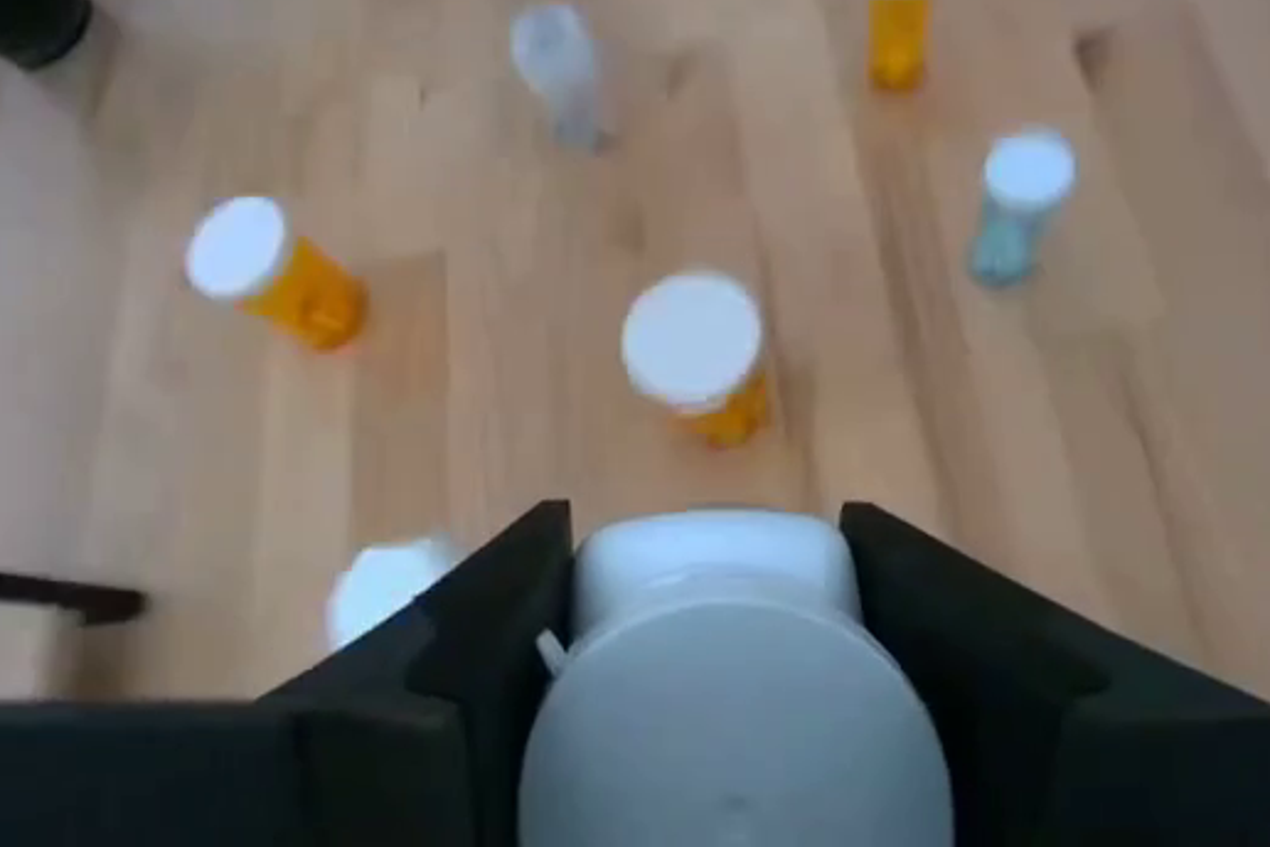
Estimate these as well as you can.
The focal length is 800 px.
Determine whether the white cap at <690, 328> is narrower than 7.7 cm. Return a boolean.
true

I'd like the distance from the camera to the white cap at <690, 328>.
It's roughly 25.5 cm from the lens.

